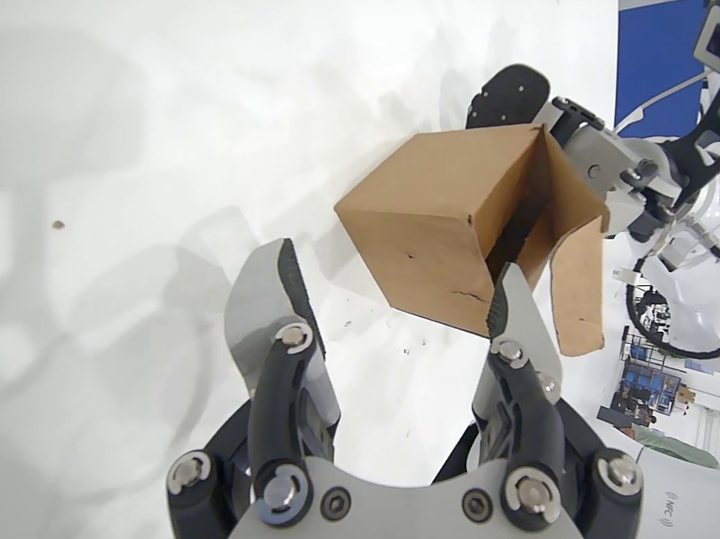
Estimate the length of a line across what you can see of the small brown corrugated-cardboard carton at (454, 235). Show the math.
Real size ≈ 11.8 cm
Edge pixels: (348, 231), (602, 242)
Size in the image = √((602 - 348)² + (242 - 231)²) = 254 px
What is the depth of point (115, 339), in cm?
11.1
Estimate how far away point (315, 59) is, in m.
0.149
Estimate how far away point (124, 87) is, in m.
0.100
